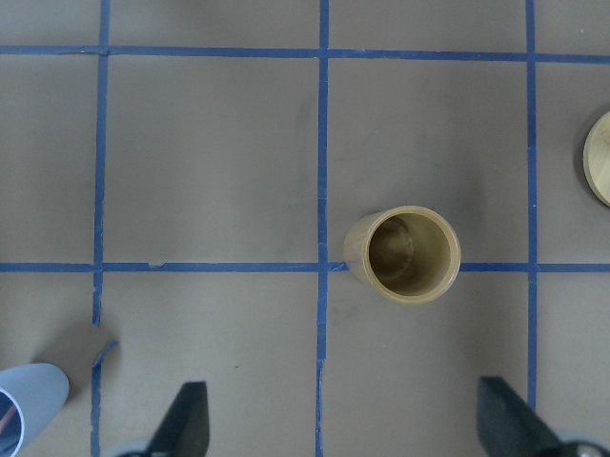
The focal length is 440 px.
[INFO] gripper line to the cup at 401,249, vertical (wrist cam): up by 0.5 cm
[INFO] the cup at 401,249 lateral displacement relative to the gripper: right by 9.0 cm
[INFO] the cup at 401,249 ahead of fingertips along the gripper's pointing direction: 32.4 cm
